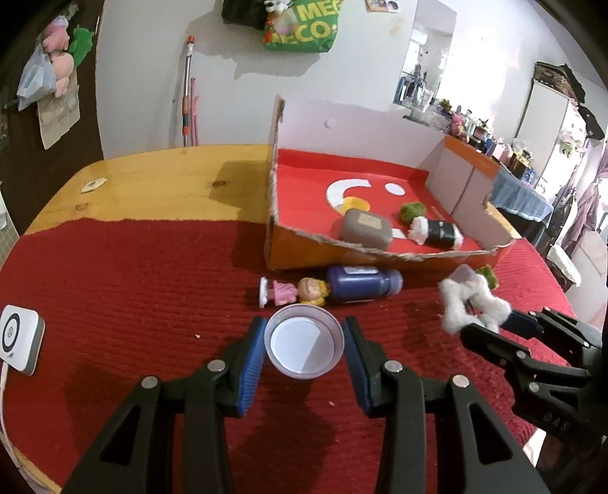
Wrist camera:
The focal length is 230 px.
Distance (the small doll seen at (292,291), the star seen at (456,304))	120 mm
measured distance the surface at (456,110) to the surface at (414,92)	316 mm
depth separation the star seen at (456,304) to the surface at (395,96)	895 mm
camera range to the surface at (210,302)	155 mm
